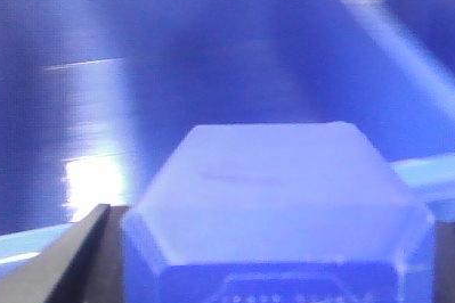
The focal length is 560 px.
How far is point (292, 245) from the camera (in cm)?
7.4
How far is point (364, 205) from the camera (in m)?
0.08
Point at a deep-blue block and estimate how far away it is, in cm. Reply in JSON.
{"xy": [278, 223], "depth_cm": 7.8}
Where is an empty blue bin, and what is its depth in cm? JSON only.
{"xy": [179, 32], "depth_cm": 70.1}
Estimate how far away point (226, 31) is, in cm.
71.5
